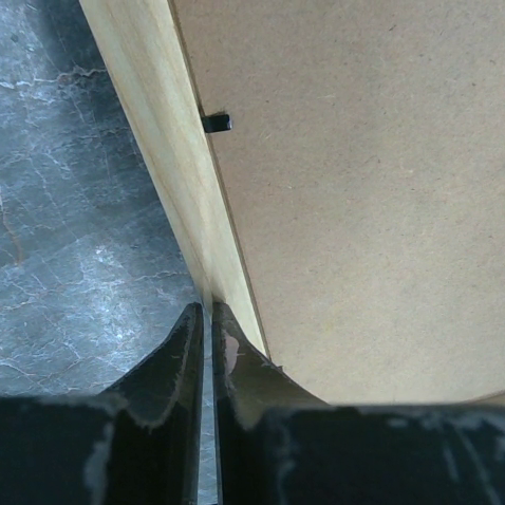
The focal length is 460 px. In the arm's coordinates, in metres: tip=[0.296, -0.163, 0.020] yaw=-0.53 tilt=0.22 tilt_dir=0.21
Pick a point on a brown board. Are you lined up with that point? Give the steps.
Brown board: pixel (433, 153)
Where the gripper would land: (200, 283)
Offset right in the image: about 0.070 m
Offset up in the image: about 0.045 m
Image right, in the arm's axes = (cos(yaw), sin(yaw)) = (cos(-0.53), sin(-0.53)) = (0.863, -0.506)
Image up, in the arm's axes = (-sin(yaw), cos(yaw)) = (0.506, 0.863)
Move = offset right * image right + offset up * image up = 0.070 * (0.863, -0.506) + 0.045 * (0.506, 0.863) = (0.083, 0.003) m
New position = tip + move = (0.296, -0.163) + (0.083, 0.003) = (0.379, -0.160) m
Length of the move = sqrt(0.083^2 + 0.003^2) = 0.083 m
Lined up (within 0.02 m)? 0.083 >= 0.02, so no
